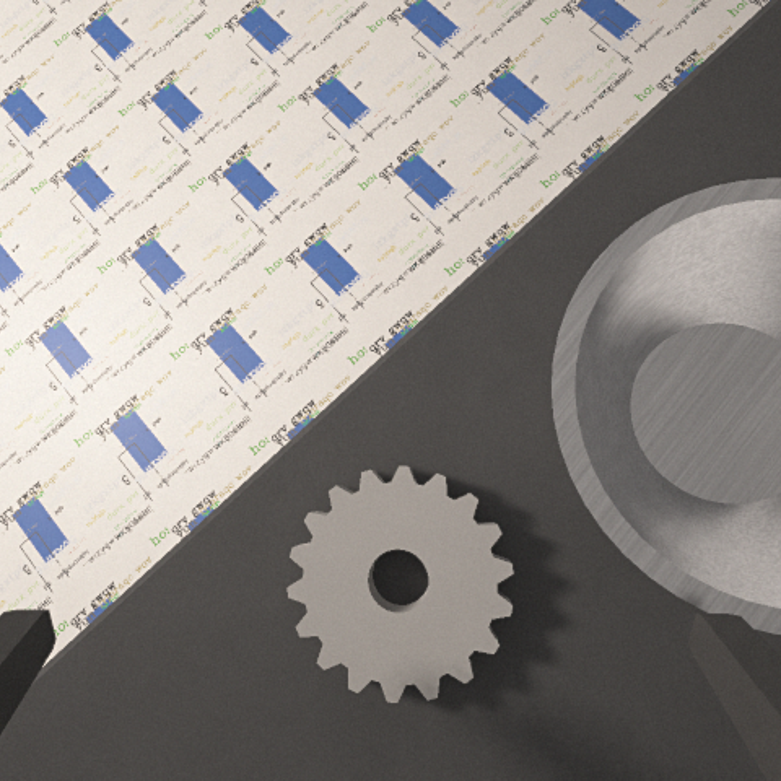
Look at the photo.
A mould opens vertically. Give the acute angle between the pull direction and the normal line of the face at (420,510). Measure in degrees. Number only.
0

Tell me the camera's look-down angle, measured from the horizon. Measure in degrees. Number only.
79

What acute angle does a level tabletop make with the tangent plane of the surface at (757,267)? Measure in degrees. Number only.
54

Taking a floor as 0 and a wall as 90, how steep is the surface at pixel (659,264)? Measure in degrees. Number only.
56

